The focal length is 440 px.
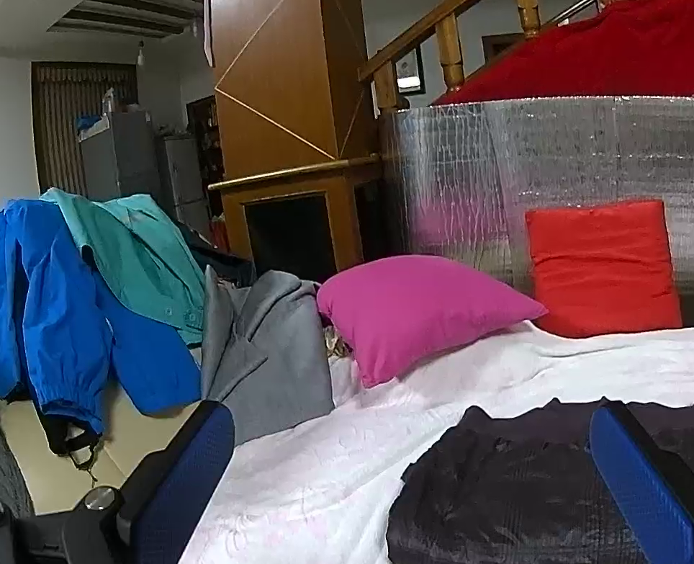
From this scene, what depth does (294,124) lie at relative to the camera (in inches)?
44.34

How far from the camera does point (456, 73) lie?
3.852ft

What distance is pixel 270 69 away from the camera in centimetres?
110.3

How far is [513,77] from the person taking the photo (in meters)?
1.064

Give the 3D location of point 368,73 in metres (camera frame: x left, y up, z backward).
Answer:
(-0.050, 0.637, -1.246)

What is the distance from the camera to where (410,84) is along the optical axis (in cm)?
430.6

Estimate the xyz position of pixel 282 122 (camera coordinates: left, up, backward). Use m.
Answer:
(0.183, 0.427, -1.137)

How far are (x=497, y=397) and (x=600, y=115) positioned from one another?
0.816 metres

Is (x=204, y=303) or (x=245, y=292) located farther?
(x=245, y=292)

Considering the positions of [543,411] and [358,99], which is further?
[358,99]

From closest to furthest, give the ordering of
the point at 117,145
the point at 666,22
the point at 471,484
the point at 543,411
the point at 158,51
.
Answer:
the point at 471,484, the point at 543,411, the point at 666,22, the point at 117,145, the point at 158,51

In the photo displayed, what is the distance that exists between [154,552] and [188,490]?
0.020 m

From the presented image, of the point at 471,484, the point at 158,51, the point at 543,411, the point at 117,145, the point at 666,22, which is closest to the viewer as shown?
the point at 471,484

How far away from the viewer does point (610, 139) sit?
3.293ft

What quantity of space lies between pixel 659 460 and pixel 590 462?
489mm

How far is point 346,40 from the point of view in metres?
1.156

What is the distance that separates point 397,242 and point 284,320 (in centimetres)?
53.1

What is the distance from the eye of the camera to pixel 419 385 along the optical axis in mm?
839

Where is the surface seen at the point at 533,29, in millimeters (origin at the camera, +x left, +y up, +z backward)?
(-519, 743, -1050)

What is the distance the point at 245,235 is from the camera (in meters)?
1.291

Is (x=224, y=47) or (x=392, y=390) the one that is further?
(x=224, y=47)

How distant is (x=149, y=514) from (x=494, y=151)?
4.025 feet

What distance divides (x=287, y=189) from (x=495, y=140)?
588 mm
